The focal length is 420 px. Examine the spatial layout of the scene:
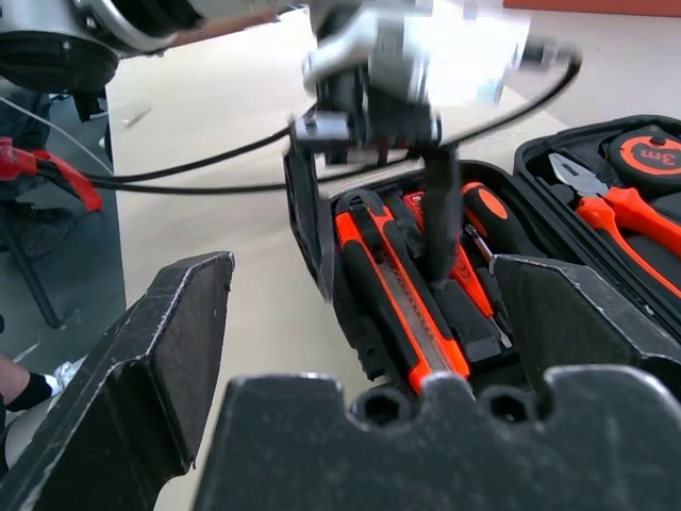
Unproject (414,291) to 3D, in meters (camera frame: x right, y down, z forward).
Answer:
(0.042, 0.020, 0.230)

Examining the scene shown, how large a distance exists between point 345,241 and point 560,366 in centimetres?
18.5

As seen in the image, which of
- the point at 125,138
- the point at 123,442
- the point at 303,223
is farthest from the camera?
the point at 125,138

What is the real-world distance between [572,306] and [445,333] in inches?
5.73

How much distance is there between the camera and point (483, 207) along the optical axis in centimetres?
27.3

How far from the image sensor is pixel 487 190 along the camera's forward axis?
0.934 ft

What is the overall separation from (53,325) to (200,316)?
1.415 metres

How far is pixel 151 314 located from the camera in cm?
6.5

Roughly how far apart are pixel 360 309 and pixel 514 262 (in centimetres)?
14.3

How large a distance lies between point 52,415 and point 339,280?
0.192m

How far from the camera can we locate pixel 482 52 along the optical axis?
6.06 inches

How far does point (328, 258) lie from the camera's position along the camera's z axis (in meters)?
0.224

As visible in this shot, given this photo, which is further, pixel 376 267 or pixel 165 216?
pixel 165 216

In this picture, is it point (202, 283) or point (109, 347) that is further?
point (202, 283)

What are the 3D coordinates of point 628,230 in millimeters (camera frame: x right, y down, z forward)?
(180, -15, 260)

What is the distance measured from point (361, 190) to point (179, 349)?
0.766 feet

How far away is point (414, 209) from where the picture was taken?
0.281 m

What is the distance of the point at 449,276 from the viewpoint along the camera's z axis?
245mm

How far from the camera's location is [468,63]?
15.6cm

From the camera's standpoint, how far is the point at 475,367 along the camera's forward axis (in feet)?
0.701

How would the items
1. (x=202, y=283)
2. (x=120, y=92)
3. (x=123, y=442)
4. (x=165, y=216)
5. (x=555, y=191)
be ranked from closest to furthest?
(x=123, y=442) < (x=202, y=283) < (x=555, y=191) < (x=165, y=216) < (x=120, y=92)

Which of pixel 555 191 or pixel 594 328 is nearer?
pixel 594 328

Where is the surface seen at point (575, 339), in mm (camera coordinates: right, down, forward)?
(40, 14, 70)
